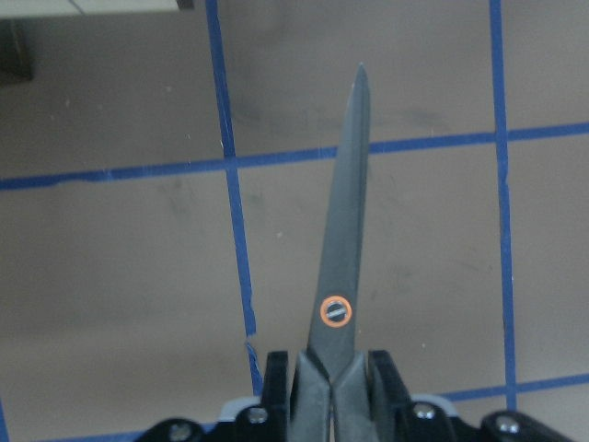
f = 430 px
From where this photo was taken, how far away is the surface at [197, 103]? Use inches. -> Roughly 14.2 inches.
From where this photo was taken, how far away is the surface at [528, 143]? Use inches. -> Roughly 14.9 inches.
What's the range from the camera to the surface at [95, 64]? Use inches. -> Roughly 13.9 inches.
